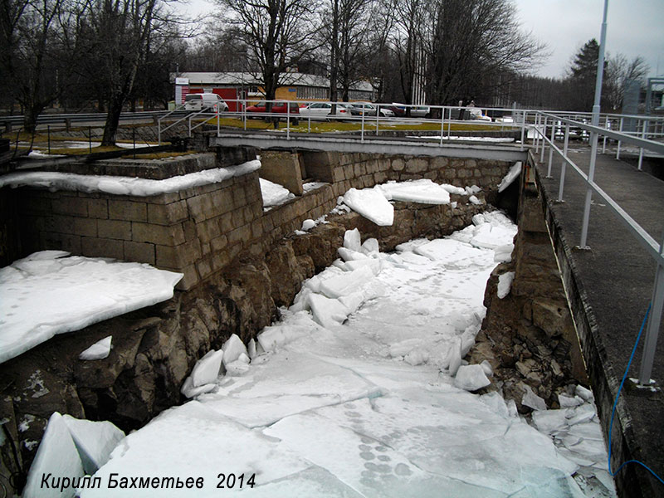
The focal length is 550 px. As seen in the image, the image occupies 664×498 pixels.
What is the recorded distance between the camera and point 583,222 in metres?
4.93

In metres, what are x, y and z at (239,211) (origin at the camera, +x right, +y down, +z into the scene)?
(-2.21, -0.90, 13.21)

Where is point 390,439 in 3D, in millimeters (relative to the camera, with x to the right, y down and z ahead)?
(813, 2645, 7688)

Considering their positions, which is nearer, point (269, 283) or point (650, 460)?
point (650, 460)

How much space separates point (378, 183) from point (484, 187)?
5.73 meters

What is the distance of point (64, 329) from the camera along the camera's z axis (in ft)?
26.1

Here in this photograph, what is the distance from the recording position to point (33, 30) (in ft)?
58.2

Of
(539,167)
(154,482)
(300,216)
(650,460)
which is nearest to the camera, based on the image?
(650,460)

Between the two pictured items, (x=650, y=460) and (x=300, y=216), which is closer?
(x=650, y=460)

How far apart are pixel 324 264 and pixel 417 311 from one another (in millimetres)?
3763

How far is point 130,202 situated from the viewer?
10492mm

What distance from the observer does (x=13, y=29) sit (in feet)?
57.2

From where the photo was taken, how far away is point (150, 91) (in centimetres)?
3706

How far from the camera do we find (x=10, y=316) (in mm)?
7992

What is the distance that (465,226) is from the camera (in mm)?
22609

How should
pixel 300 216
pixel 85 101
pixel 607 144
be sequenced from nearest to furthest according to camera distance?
1. pixel 300 216
2. pixel 607 144
3. pixel 85 101

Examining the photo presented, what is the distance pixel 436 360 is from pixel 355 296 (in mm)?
3791

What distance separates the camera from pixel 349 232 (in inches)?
706

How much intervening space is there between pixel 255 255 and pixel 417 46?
21673 mm

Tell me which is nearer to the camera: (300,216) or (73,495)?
(73,495)

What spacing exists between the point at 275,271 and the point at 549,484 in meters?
8.91

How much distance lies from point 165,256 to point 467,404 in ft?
19.9

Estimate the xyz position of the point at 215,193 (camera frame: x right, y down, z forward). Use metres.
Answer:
(-2.58, -1.22, 12.23)
